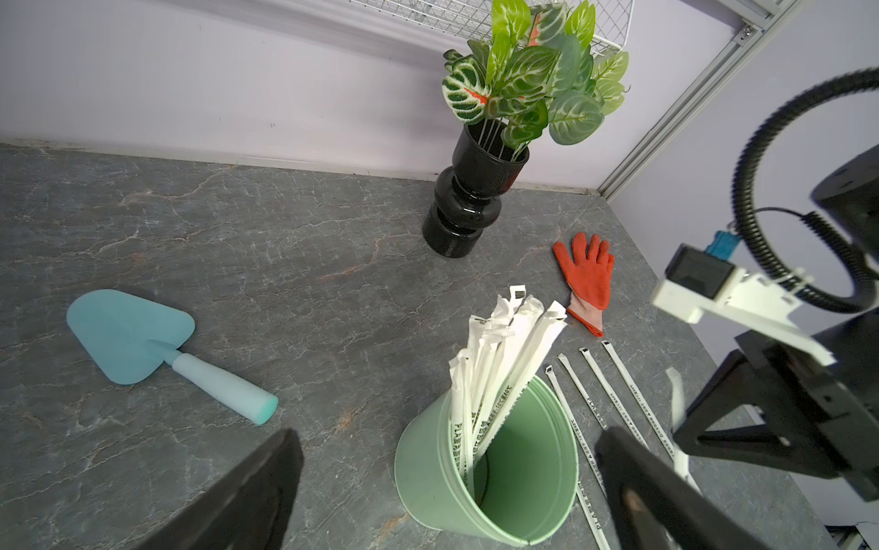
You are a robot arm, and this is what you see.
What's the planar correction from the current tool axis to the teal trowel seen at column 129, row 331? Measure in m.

0.301 left, 0.093 down

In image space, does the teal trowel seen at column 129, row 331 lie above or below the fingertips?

above

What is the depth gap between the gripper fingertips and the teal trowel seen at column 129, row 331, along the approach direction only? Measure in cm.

17.7

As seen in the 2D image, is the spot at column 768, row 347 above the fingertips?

yes

